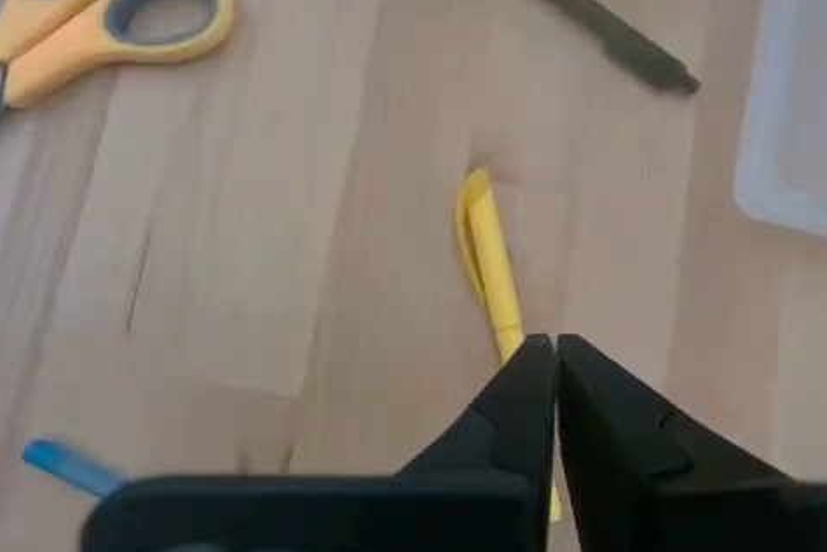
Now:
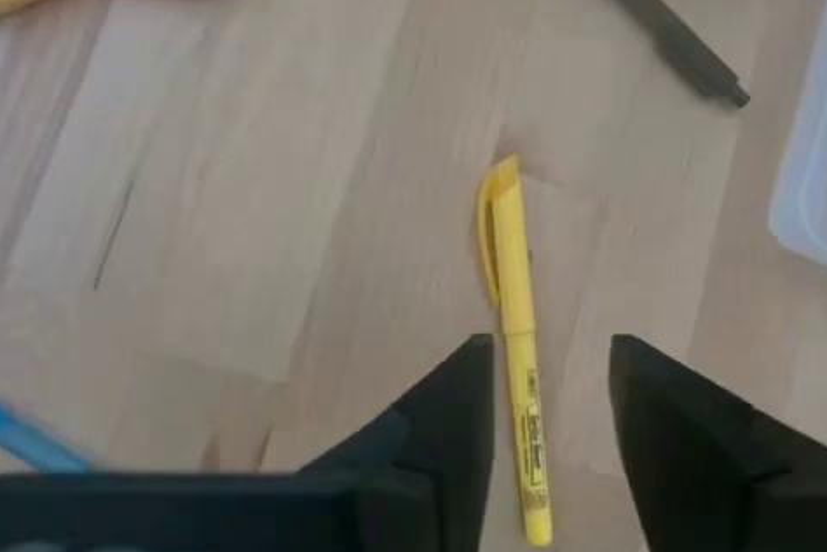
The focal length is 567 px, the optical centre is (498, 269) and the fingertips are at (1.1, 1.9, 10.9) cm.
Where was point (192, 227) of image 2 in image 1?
[204, 268]
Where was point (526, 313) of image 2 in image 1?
[511, 309]
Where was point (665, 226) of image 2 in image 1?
[635, 211]
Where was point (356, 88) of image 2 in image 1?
[335, 125]
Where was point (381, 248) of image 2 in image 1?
[373, 266]
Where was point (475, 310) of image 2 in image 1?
[465, 311]
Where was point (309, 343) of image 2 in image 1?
[318, 359]
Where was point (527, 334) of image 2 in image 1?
[514, 328]
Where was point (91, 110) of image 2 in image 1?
[108, 178]
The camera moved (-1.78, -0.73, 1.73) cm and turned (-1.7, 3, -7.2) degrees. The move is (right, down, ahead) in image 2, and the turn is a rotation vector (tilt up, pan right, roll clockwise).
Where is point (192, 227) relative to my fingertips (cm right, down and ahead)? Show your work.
Same point in image 1: (204, 268)
Lens distortion: small
With the camera's turn undone = (204, 268) rotated by (1.7, -3, 7.2) degrees = (168, 211)
Parallax in x = 168 - 192 = -24 px
Pixels from centre = 168 - 498 = -330 px
Depth = (focal length · move right - pixels from centre · move ahead) / parallax = (567 · (-1.78) - (-330) · 1.73) / (-24) = (-1009.26 - (-570.9)) / (-24) = -438.36 / (-24) = 18.3 cm
Right of the camera = (x - centre x) · depth / focal length = (192 - 498) · 18.3 / 567 = -9.9 cm
Down from the camera = (y - centre y) · depth / focal length = (227 - 269) · 18.3 / 567 = -1.4 cm
Offset = (right, down, depth) - fingertips = (-9.9, -1.4, 18.3) - (1.1, 1.9, 10.9) = (-11.0, -3.3, 7.4) cm
Would the fingertips close on that exact spot? no
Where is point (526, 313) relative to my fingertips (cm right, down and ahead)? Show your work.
Same point in image 1: (511, 309)
Lens distortion: small
With the camera's turn undone = (511, 309) rotated by (1.7, -3, 7.2) degrees = (477, 292)
Parallax in x = 477 - 526 = -49 px
Pixels from centre = 477 - 498 = -21 px
Depth = (focal length · move right - pixels from centre · move ahead) / parallax = (567 · (-1.78) - (-21) · 1.73) / (-49) = (-1009.26 - (-36.33)) / (-49) = -972.93 / (-49) = 19.9 cm
Right of the camera = (x - centre x) · depth / focal length = (526 - 498) · 19.9 / 567 = 1.0 cm
Down from the camera = (y - centre y) · depth / focal length = (313 - 269) · 19.9 / 567 = 1.5 cm
Offset = (right, down, depth) - fingertips = (1.0, 1.5, 19.9) - (1.1, 1.9, 10.9) = (-0.1, -0.4, 9.0) cm
Would the fingertips close on that exact spot? no
